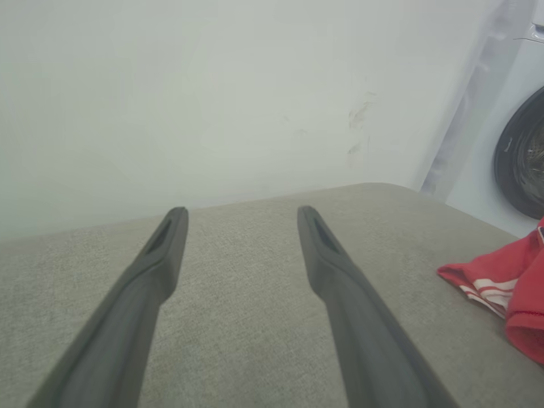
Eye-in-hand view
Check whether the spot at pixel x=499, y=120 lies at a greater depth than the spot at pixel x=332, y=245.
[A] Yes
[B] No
A
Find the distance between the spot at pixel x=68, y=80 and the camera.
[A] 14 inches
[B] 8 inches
A
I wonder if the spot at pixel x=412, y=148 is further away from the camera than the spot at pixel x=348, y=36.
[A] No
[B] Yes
B
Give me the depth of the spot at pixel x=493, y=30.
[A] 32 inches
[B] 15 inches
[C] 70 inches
A
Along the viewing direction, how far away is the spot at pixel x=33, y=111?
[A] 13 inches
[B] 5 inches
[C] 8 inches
A
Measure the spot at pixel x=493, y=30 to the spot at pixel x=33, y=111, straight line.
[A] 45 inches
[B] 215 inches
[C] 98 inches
A
